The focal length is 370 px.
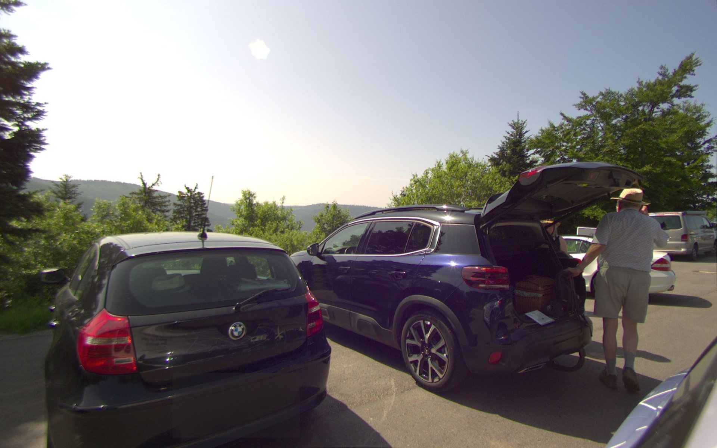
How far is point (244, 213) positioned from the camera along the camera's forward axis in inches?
711

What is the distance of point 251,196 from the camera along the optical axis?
59.2 ft

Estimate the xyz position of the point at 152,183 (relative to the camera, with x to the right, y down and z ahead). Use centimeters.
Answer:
(-3079, -538, 5665)

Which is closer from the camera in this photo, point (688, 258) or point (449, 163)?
point (688, 258)

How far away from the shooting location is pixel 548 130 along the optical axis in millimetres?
21039

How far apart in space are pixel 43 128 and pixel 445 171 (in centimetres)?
1795

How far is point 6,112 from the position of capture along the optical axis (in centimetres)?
728

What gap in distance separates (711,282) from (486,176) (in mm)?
13098

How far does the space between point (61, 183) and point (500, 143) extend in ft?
83.6

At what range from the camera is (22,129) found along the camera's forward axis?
8.66 m

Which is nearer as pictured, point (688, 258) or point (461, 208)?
point (461, 208)

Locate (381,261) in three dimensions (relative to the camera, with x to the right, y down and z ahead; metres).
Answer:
(0.30, 0.43, 4.02)

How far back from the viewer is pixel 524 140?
2366 cm

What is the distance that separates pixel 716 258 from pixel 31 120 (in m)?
23.5

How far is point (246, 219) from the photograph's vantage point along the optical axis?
18365 mm

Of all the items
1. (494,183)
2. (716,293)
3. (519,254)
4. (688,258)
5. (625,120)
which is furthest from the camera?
(625,120)

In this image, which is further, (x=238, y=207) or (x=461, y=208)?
(x=238, y=207)

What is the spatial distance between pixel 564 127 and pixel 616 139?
9.73 feet

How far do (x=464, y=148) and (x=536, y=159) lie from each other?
5.63 metres

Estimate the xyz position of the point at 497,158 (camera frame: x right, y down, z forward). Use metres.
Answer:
(9.29, -3.81, 23.91)

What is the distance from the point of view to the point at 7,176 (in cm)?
760

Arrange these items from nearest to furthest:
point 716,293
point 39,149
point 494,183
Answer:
point 716,293 < point 39,149 < point 494,183

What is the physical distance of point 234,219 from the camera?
17.8m
